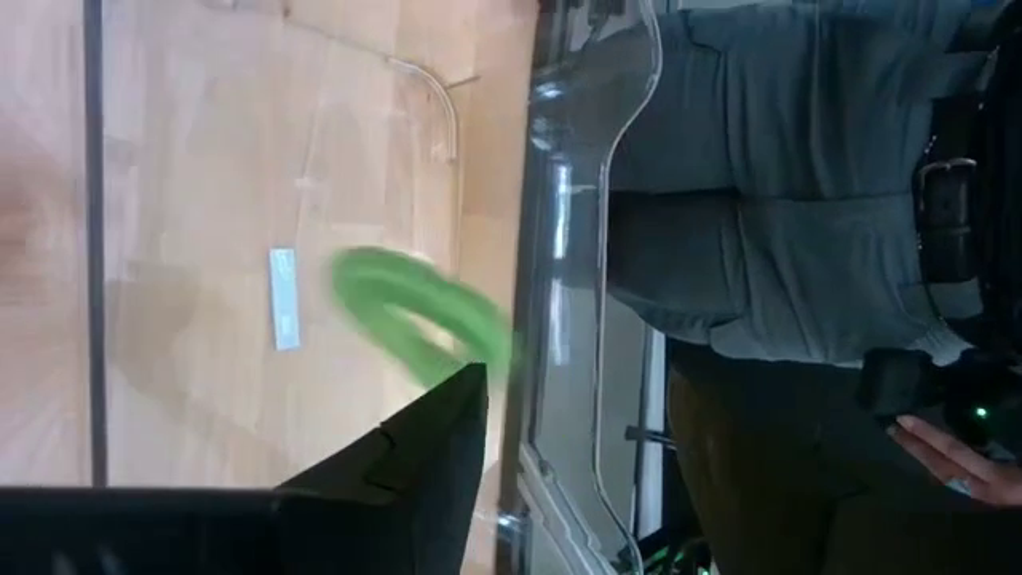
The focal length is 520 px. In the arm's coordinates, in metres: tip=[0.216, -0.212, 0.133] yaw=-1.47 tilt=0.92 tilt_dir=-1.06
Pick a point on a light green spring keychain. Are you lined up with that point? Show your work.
Light green spring keychain: pixel (419, 320)
Where the gripper would land if it went straight down: (267, 337)
Offset right in the image ≈ 0.074 m
Offset up in the image ≈ 0.003 m
Image right, in the arm's axes = (cos(yaw), sin(yaw)) = (cos(-1.47), sin(-1.47)) = (0.101, -0.995)
Image up, in the arm's axes = (-sin(yaw), cos(yaw)) = (0.995, 0.101)
Move = offset right · image right + offset up · image up = 0.074 · (0.101, -0.995) + 0.003 · (0.995, 0.101) = (0.010, -0.073) m
Target = tip + move = (0.216, -0.212) + (0.010, -0.073) = (0.226, -0.285) m
Length of the move = √(0.010² + (-0.073)²) = 0.074 m
Lined up (within 0.02 m)? 0.074 ≥ 0.02, so no
